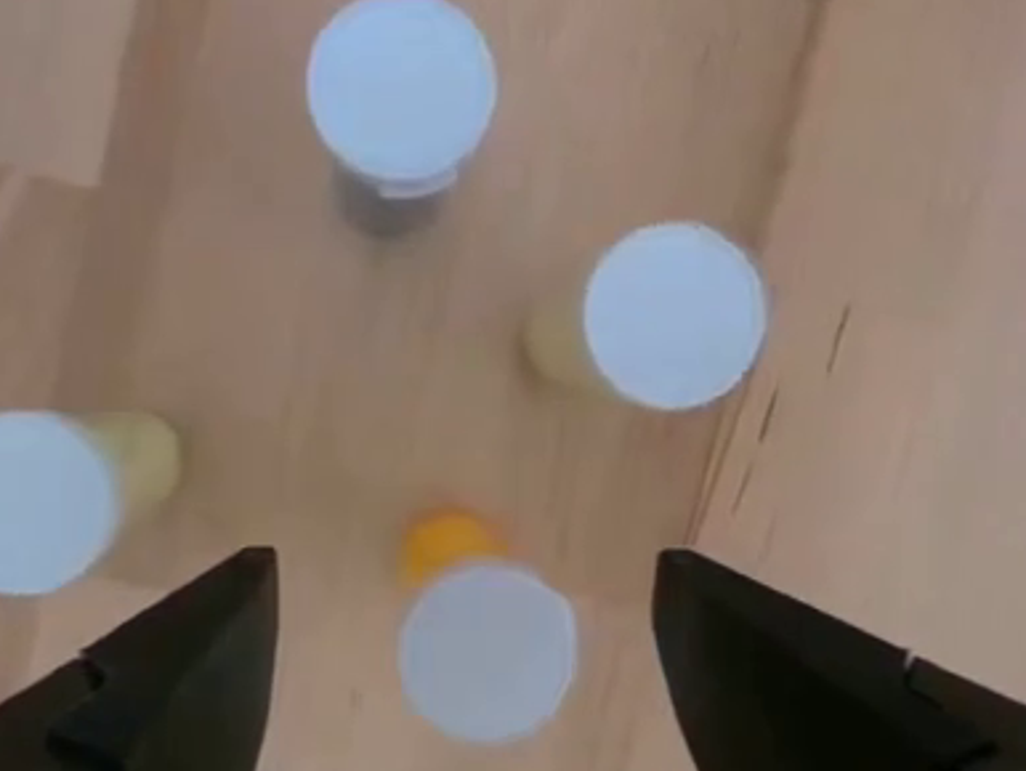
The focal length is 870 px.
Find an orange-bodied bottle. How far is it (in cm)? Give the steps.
Location: (485, 647)
Endpoints: (402, 627), (575, 627)
Span in pixels = 575 - 402 = 173 px
Physical span ≈ 2.5 cm
Depth = focal length × physical span / span in pixels = 870 × 2.5 / 173 = 12.6 cm
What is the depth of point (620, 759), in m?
0.191
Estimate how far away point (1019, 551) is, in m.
0.190
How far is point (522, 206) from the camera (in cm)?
18.1
